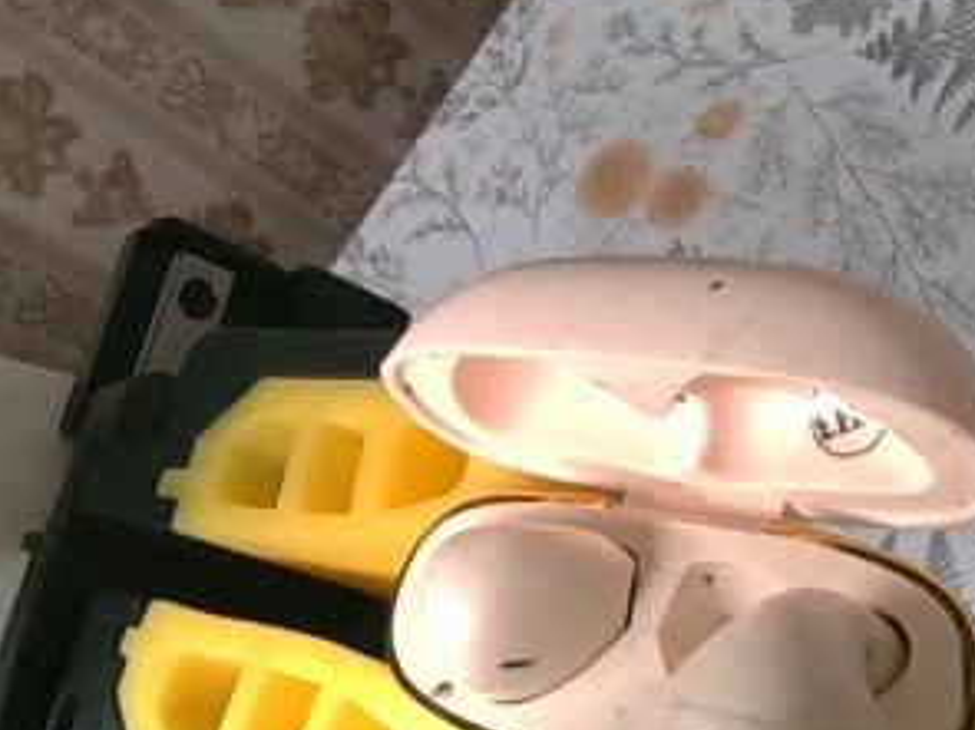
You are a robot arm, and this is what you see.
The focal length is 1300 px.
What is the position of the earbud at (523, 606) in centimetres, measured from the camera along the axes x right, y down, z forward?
(0.4, 1.8, 10.3)

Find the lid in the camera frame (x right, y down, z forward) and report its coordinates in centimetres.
(0.4, -0.1, 10.4)

